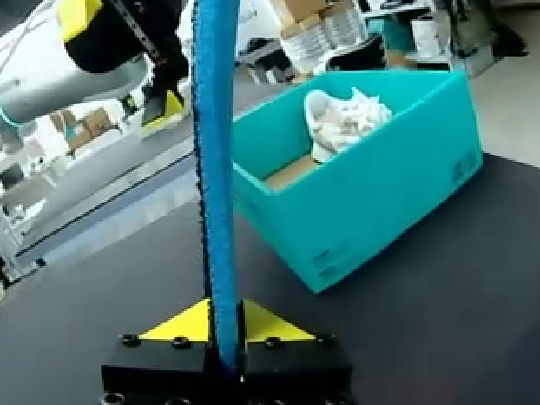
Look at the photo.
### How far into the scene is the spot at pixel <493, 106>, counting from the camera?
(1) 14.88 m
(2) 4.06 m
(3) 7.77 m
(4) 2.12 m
(4)

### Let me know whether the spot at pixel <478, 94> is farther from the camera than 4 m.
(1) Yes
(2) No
(2)

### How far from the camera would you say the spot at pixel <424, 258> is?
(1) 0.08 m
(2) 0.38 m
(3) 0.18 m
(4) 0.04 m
(2)

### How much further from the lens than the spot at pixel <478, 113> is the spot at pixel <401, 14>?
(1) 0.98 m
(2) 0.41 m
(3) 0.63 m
(1)

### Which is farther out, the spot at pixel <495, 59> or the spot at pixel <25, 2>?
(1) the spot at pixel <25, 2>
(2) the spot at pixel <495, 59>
(1)

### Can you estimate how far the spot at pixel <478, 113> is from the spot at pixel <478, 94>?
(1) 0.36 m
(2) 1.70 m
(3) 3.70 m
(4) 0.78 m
(1)

